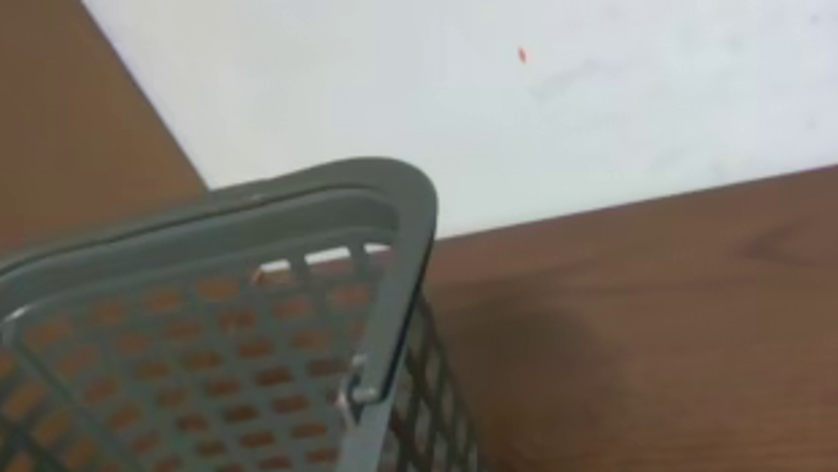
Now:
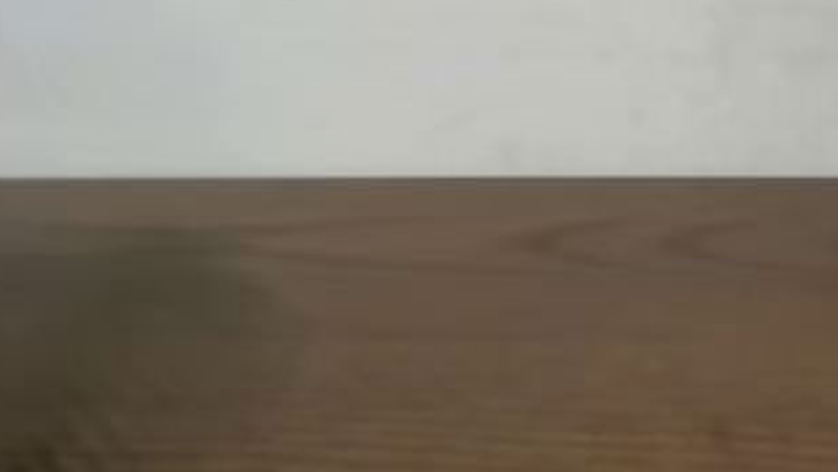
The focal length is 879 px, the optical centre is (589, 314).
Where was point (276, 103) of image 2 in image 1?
[542, 170]
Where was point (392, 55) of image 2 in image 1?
[620, 122]
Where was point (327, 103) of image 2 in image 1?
[578, 162]
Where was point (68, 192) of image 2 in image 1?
hidden
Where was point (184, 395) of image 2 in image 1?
[564, 413]
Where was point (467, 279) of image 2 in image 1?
[713, 292]
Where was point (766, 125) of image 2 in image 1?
out of view
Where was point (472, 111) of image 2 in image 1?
[684, 147]
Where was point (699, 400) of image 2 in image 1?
out of view
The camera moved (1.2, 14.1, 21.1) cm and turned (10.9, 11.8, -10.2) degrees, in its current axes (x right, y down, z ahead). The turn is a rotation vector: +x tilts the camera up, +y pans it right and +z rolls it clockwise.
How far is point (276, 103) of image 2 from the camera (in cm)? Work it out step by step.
Same point in image 1: (542, 170)
Lens distortion: small
Corrected for the turn = (542, 170) rotated by (-10.9, -11.8, 10.2) degrees = (370, 314)
Disparity in y = 314 - 103 = 211 px
Pixels from centre = 314 - 314 = 0 px
Depth = (focal length · move down - pixels from centre · move ahead) / disparity = (879 · 14.1 - 0 · 21.1) / 211 = (12393.9 - 0) / 211 = 12393.9 / 211 = 58.7 cm
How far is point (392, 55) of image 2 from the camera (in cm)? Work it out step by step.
Same point in image 1: (620, 122)
Lens distortion: small
Corrected for the turn = (620, 122) rotated by (-10.9, -11.8, 10.2) degrees = (458, 283)
Disparity in y = 283 - 55 = 228 px
Pixels from centre = 283 - 314 = -31 px
Depth = (focal length · move down - pixels from centre · move ahead) / disparity = (879 · 14.1 - (-31) · 21.1) / 228 = (12393.9 - (-654.1)) / 228 = 13048 / 228 = 57.2 cm
